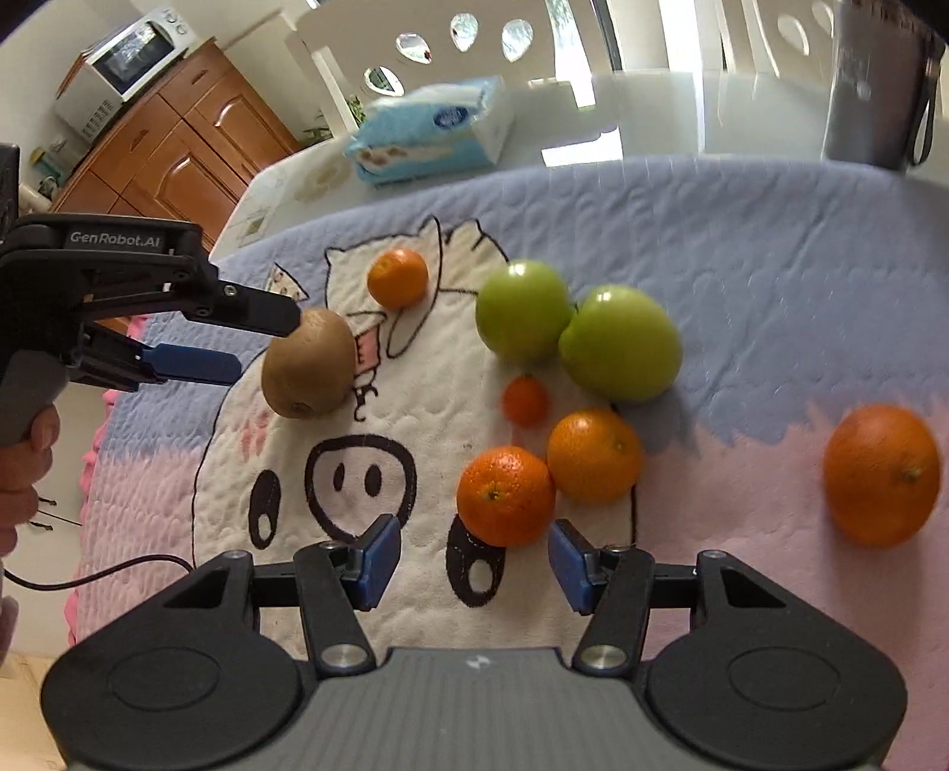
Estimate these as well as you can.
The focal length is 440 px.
Report the point-to-point distance between the kiwi located at column 309, row 370 and the tiny tangerine located at column 524, row 400. -> They're about 11.4 centimeters apart.
Jaw opening for the tiny tangerine? -> Roughly 2.3 centimeters.
What's the depth of the tiny tangerine in this frame? -> About 19.7 centimeters from the camera.
Estimate the distance from the camera to the blanket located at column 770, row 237. -> Around 19.0 centimeters.
